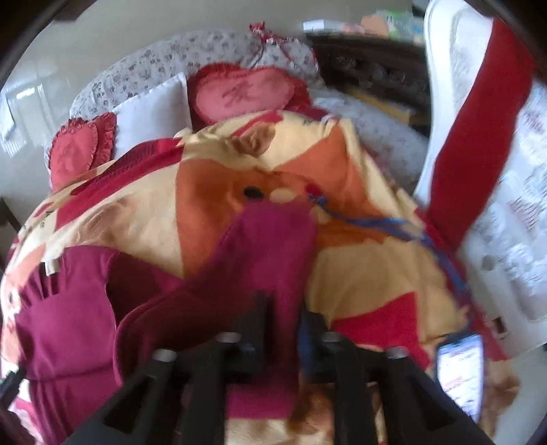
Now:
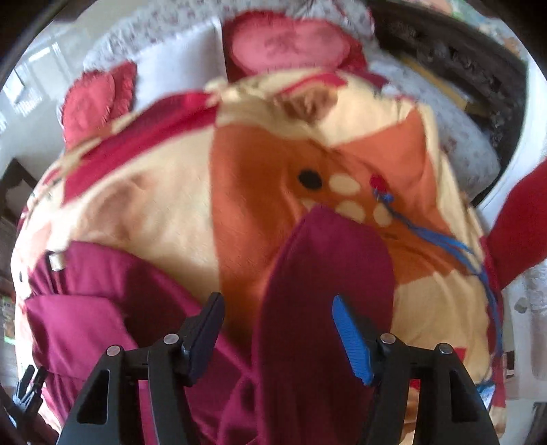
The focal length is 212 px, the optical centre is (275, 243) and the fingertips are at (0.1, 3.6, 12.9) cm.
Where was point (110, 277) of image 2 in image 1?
[99, 269]
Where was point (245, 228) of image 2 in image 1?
[201, 225]
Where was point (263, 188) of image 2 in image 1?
[214, 198]
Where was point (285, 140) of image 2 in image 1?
[235, 170]
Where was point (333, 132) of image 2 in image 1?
[273, 158]
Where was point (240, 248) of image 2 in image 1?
[197, 238]
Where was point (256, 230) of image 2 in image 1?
[210, 226]
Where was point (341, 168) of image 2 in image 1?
[280, 184]
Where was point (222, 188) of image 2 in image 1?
[185, 201]
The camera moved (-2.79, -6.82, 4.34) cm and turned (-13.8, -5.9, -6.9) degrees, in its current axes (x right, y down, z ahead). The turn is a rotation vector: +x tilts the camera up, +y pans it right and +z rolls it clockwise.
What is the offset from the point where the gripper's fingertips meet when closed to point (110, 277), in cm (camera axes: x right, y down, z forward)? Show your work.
Same point in image 1: (99, 269)
Lens distortion: too large to triangulate
Depth: about 14.2 cm
Right of the camera: about -14.4 cm
Down from the camera: about 3.0 cm
Offset = (right, down, depth) - fingertips = (-14.4, 3.0, 14.2) - (0.1, 3.6, 12.9) = (-14.5, -0.6, 1.3) cm
Between the fingers? no
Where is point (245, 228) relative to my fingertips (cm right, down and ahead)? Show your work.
Same point in image 1: (201, 225)
Lens distortion: small
Without the rotation = (201, 225) rotated by (13.8, 5.9, 6.9) degrees = (227, 165)
Parallax in y = 165 - 228 = -63 px
Pixels from centre = 165 - 243 = -78 px
Depth = (focal length * move down - pixels from centre * move ahead) / parallax = (212 * (-6.82) - (-78) * 4.34) / (-63) = (-1445.84 - (-338.52)) / (-63) = -1107.32 / (-63) = 17.6 cm
Right of the camera = (x - centre x) * depth / focal length = (245 - 275) * 17.6 / 212 = -2.5 cm
Down from the camera = (y - centre y) * depth / focal length = (228 - 243) * 17.6 / 212 = -1.2 cm
Offset = (right, down, depth) - fingertips = (-2.5, -1.2, 17.6) - (0.1, 3.6, 12.9) = (-2.6, -4.8, 4.7) cm
Between the fingers? no
